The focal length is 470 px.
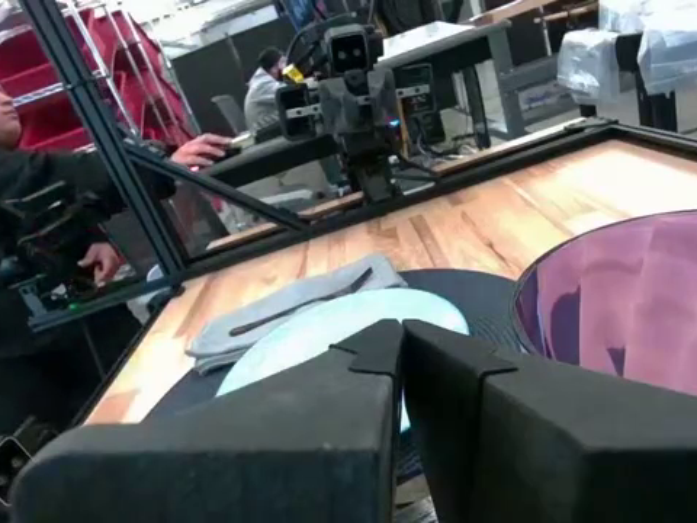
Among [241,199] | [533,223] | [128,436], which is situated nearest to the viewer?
[128,436]

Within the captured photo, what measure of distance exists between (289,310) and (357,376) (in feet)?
1.63

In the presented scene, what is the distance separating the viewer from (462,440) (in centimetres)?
7.3

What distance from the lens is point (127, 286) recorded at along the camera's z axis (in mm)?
811

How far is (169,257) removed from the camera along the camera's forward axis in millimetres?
798

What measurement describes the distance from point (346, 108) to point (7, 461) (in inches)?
18.09

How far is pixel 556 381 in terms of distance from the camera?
6.1 cm

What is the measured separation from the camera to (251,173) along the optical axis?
3.646 ft

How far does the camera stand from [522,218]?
22.86 inches

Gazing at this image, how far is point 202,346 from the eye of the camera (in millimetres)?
533

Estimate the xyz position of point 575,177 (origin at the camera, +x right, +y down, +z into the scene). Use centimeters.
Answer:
(31.1, -11.4, 63.7)

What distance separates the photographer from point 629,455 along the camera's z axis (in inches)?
1.59

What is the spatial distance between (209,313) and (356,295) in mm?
251

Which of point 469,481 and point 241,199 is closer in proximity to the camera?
point 469,481

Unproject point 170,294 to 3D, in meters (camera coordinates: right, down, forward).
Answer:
(-0.281, 0.052, 0.761)

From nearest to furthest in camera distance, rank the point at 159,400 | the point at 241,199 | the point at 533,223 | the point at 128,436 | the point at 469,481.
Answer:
the point at 128,436, the point at 469,481, the point at 159,400, the point at 533,223, the point at 241,199

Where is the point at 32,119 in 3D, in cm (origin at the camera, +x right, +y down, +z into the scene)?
(-180.9, -81.2, 276.5)

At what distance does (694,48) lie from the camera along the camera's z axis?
124.7 cm

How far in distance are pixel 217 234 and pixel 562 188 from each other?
645 millimetres

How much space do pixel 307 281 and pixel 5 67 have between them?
309.4cm

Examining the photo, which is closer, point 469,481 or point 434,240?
point 469,481

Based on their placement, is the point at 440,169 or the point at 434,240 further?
the point at 440,169

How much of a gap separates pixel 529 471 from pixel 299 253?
0.69 metres
